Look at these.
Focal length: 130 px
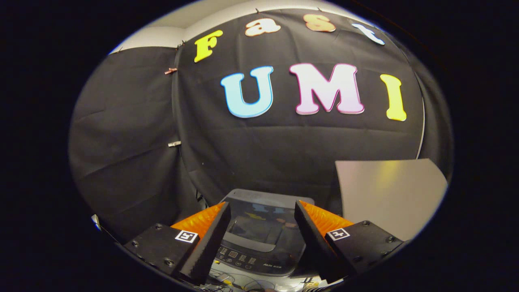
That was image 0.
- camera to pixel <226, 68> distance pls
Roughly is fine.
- Approx. 65 cm
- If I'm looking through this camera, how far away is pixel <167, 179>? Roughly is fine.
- Approx. 84 cm
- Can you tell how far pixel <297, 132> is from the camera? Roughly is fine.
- Approx. 66 cm
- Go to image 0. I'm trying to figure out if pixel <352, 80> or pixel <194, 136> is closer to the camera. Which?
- Pixel <352, 80>
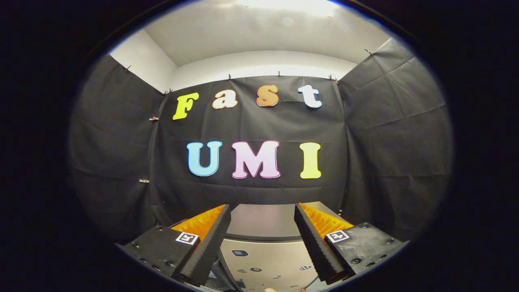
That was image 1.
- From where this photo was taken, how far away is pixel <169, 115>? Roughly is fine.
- Approx. 112 cm
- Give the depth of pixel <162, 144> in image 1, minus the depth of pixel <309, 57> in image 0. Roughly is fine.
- 57 cm
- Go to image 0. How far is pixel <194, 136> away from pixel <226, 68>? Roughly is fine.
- Approx. 60 cm
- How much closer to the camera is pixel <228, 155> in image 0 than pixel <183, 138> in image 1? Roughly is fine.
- 18 cm
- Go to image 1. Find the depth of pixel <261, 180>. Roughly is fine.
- Approx. 92 cm
